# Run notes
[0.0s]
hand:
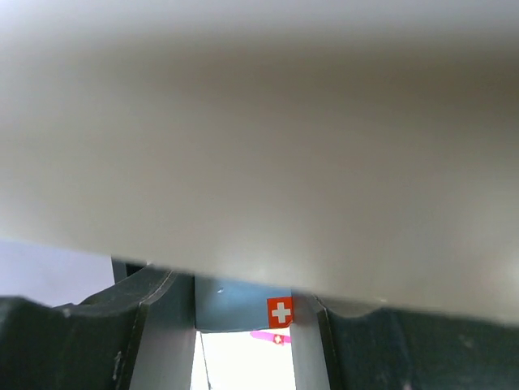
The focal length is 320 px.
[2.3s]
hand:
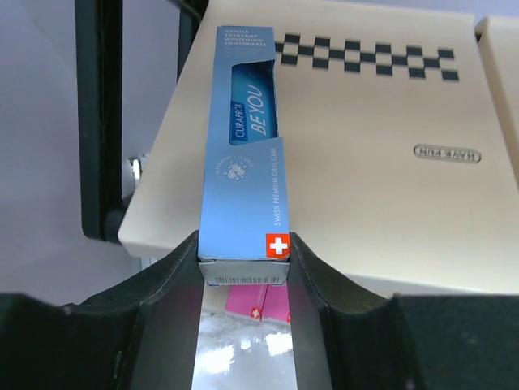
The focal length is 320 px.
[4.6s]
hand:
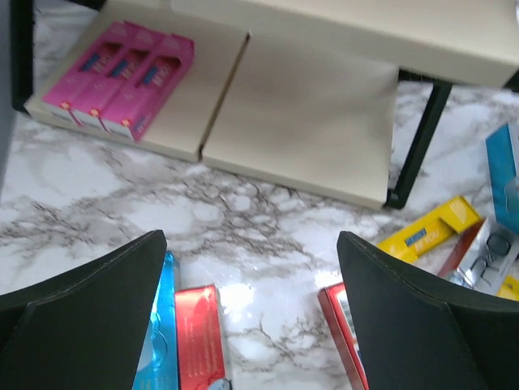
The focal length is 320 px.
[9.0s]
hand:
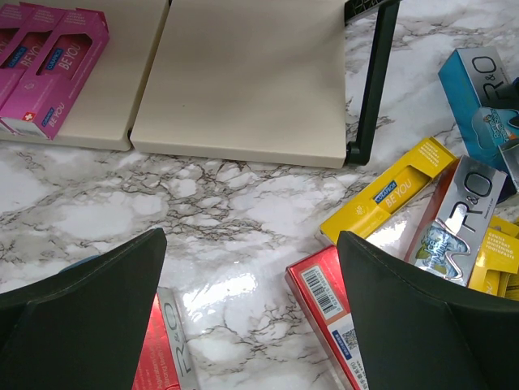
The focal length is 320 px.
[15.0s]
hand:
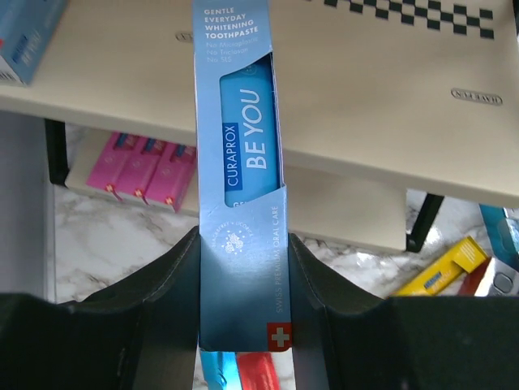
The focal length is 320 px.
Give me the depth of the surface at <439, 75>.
27.0 centimetres

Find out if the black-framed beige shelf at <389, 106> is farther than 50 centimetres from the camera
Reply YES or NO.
NO

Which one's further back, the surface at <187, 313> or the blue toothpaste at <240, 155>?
The blue toothpaste at <240, 155>

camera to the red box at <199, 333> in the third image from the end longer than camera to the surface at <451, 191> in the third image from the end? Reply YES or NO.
NO

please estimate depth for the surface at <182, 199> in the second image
18.2 centimetres

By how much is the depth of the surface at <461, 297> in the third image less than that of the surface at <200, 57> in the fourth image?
30.8 centimetres

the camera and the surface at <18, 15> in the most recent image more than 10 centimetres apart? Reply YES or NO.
YES

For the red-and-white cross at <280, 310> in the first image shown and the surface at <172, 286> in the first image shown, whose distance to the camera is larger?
The red-and-white cross at <280, 310> in the first image shown

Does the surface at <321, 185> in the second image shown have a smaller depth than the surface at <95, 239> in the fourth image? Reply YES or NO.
YES

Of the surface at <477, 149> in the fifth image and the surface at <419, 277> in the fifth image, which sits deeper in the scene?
The surface at <419, 277> in the fifth image

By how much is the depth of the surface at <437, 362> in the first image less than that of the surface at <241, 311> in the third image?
32.0 centimetres

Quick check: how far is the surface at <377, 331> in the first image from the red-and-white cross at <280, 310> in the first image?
9.0 centimetres

